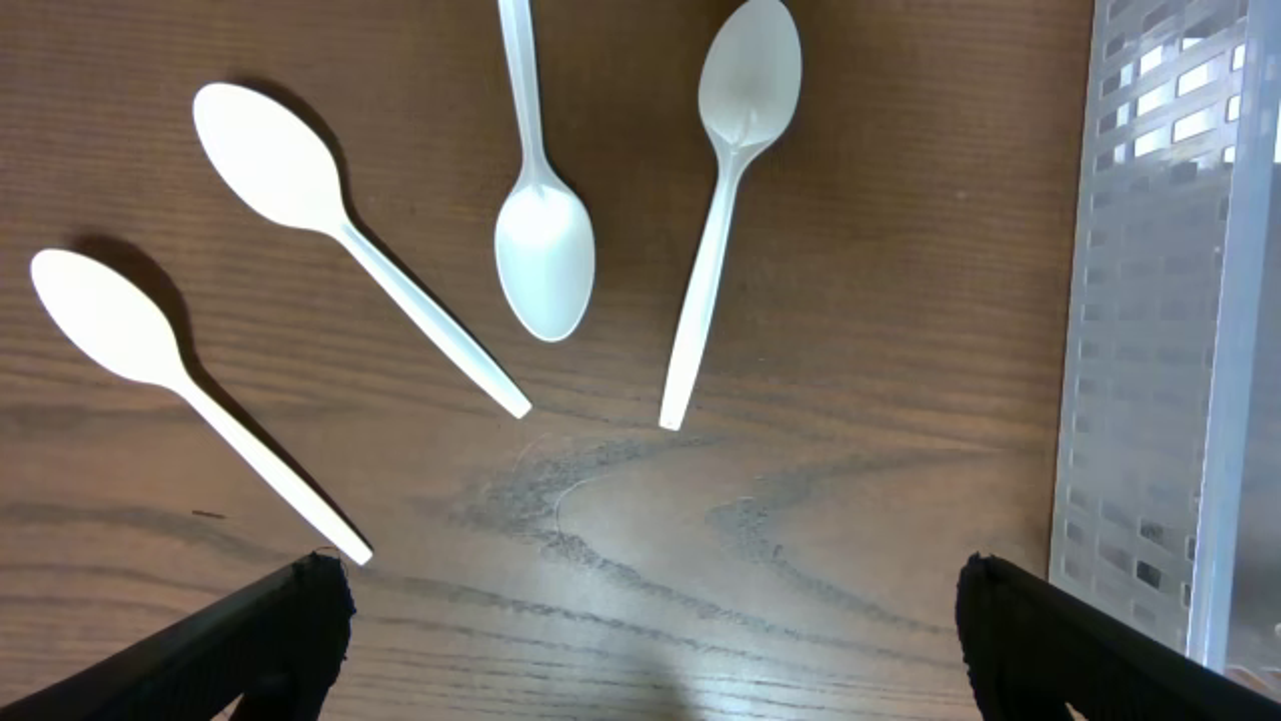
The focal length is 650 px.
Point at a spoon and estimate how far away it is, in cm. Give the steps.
Position in the image: (269, 157)
Opposite edges: (198, 95), (485, 350)
Size in the image = √((485 - 198)² + (350 - 95)²) = 384 px
Actual size ≈ 14.3 cm
Distance from the camera = focal length × actual size / size in the image = 650 × 14.3 / 384 = 24.2 cm
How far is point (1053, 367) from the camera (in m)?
0.250
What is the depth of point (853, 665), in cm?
26.0
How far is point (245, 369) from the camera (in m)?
0.260
